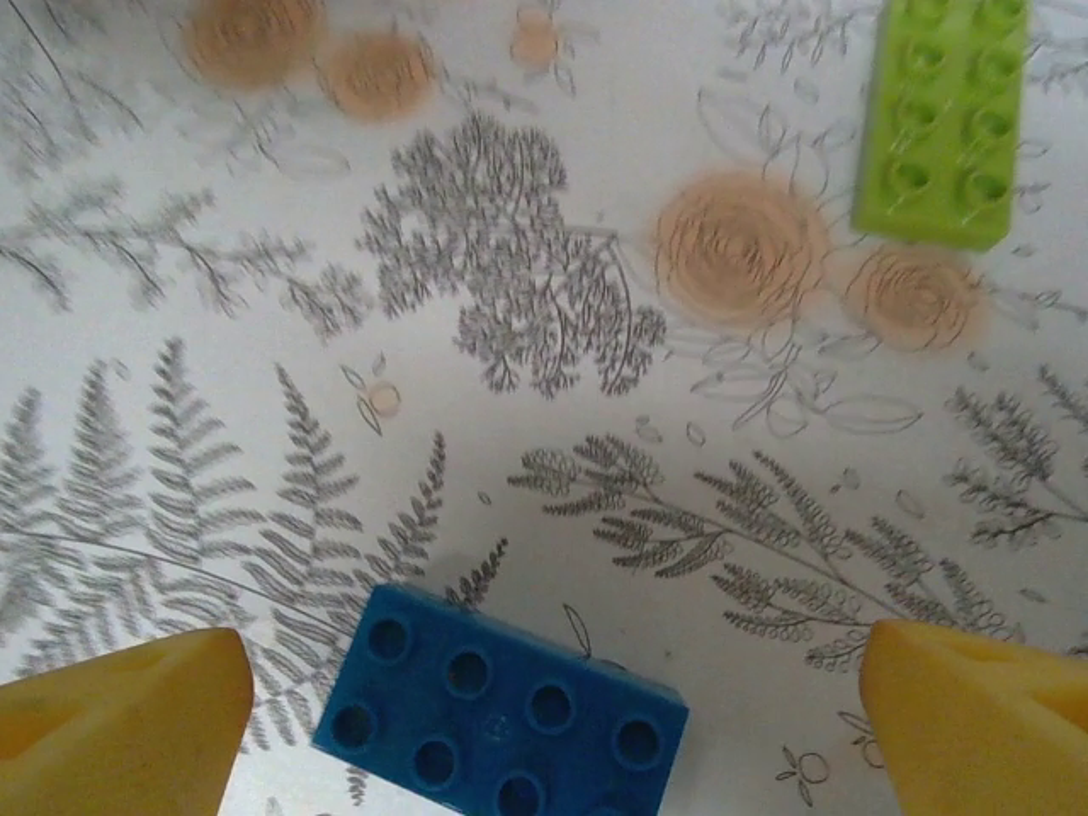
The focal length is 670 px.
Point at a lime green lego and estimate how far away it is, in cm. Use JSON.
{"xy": [942, 128], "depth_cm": 15.1}
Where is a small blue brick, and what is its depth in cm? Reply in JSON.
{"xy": [459, 706], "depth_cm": 12.0}
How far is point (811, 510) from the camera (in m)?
0.143
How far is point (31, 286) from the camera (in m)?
0.170
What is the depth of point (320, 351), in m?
0.160
